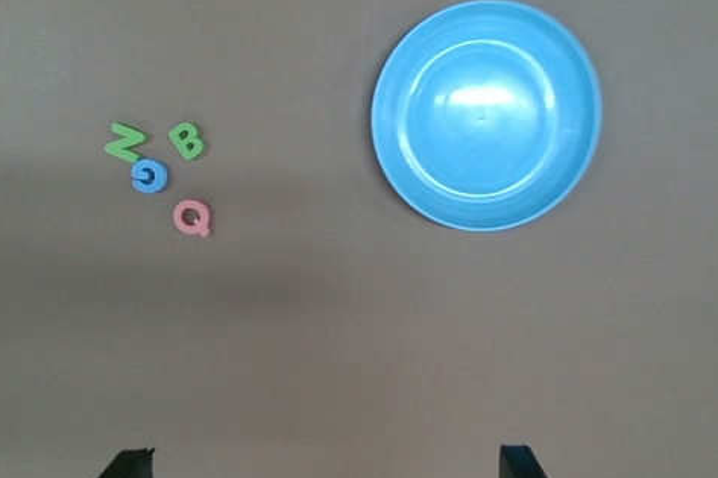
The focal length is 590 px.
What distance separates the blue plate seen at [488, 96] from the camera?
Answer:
Approximately 52.2 cm
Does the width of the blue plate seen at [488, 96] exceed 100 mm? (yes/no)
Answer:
Yes
